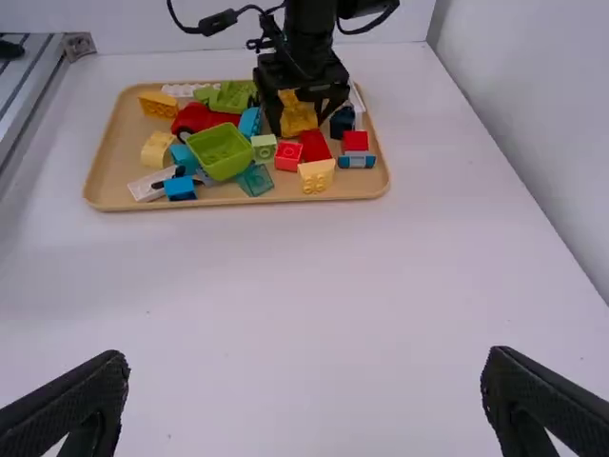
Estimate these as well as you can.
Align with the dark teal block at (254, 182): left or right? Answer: left
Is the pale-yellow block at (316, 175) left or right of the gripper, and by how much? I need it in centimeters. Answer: 1.0 centimeters to the right
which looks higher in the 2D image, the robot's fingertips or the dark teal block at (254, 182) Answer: the dark teal block at (254, 182)
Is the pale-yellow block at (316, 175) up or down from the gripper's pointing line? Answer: down
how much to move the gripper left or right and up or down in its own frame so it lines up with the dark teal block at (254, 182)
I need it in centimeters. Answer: 6.6 centimeters to the left, then 7.3 centimeters down
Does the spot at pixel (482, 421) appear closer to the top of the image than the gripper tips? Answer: no
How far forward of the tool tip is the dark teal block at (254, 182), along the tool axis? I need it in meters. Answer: 0.374 meters
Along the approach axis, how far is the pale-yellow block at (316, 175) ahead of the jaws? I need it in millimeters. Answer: 365 millimeters
